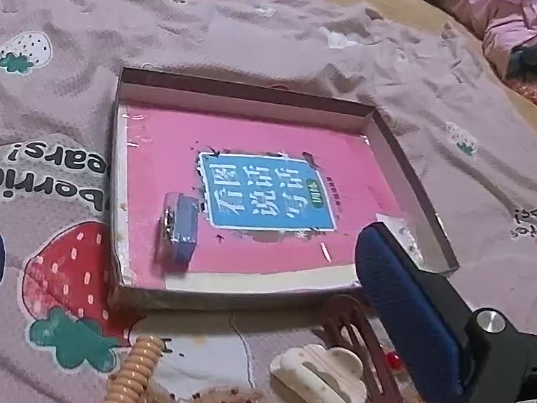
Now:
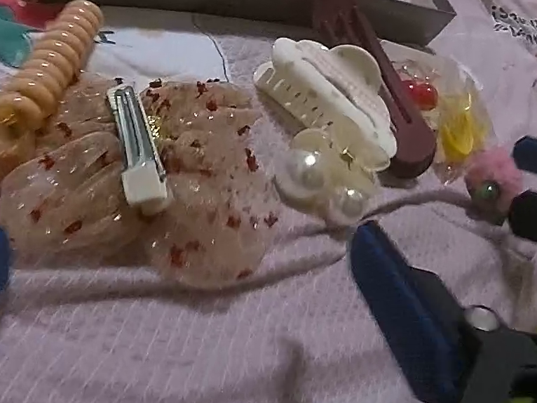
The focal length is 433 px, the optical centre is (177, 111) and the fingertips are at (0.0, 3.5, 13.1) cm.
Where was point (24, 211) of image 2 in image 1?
out of view
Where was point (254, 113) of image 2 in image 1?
[263, 401]
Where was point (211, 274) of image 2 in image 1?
out of view
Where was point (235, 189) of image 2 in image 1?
out of view
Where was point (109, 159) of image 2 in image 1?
out of view
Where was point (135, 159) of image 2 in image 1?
out of view
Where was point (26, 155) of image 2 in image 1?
out of view
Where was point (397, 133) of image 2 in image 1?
out of view
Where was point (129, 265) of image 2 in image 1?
out of view
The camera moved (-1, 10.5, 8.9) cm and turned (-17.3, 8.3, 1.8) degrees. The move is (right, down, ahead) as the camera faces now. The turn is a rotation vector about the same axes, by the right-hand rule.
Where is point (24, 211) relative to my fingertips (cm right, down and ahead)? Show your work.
In image 1: out of view, so can't triangulate
Depth ≈ 11.5 cm
Right of the camera ≈ -4.3 cm
Down from the camera ≈ 2.8 cm
From the fingertips = (right, down, depth) − fingertips = (-4.3, 2.8, 11.5) − (0.0, 3.5, 13.1) = (-4.3, -0.7, -1.6) cm
Between the fingers? maybe
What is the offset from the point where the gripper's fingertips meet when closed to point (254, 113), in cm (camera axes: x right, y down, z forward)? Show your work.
In image 1: (263, 401)
Lens distortion: too large to triangulate
Depth ≈ 17.5 cm
Right of the camera = (x − centre x) × depth ÷ focal length = (254 − 177) × 17.5 ÷ 433 = 3.1 cm
Down from the camera = (y − centre y) × depth ÷ focal length = (113 − 111) × 17.5 ÷ 433 = 0.1 cm
From the fingertips = (right, down, depth) − fingertips = (3.1, 0.1, 17.5) − (0.0, 3.5, 13.1) = (3.1, -3.4, 4.4) cm
Between the fingers? no
